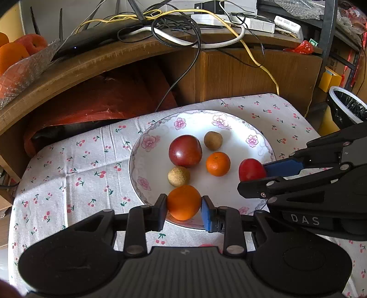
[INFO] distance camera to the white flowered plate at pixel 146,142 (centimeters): 23.2
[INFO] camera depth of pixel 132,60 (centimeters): 19.7
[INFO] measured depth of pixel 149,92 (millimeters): 380
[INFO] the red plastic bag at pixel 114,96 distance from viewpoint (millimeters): 286
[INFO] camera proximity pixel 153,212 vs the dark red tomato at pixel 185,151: pixel 153,212
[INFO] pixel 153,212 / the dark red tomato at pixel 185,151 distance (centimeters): 10.3
